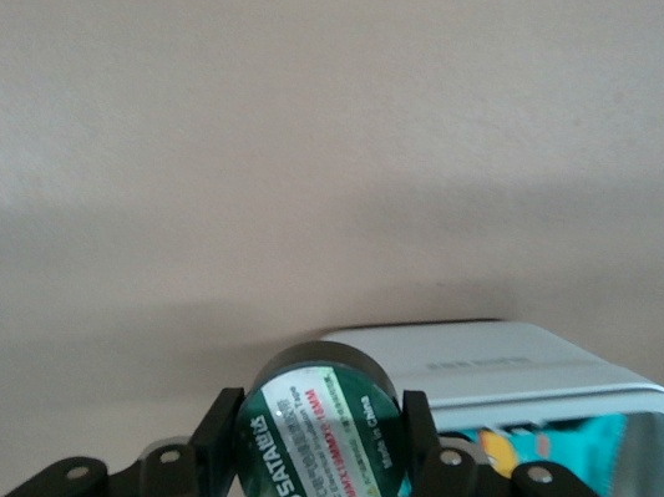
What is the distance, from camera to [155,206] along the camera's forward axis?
0.876ft

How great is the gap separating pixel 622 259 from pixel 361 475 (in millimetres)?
251

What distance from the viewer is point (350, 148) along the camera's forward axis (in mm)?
274

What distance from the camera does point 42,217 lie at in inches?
10.30

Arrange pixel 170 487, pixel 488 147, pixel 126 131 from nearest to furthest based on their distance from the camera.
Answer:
pixel 170 487, pixel 126 131, pixel 488 147

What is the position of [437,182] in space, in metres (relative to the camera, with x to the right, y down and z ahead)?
(0.062, -0.039, 0.282)

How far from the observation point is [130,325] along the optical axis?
0.275m

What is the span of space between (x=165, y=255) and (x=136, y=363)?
0.064 m

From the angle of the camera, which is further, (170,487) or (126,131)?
(126,131)

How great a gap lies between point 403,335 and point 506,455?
4.03 inches

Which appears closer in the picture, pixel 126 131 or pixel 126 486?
pixel 126 486

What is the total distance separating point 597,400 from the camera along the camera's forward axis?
6.79 inches

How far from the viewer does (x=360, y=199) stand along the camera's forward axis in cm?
27.9

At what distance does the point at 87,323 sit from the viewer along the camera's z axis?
272mm

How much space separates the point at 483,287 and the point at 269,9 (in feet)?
0.659

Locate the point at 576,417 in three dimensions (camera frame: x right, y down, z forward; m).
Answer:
(0.090, 0.063, 0.173)

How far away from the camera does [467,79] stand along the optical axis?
0.275 metres
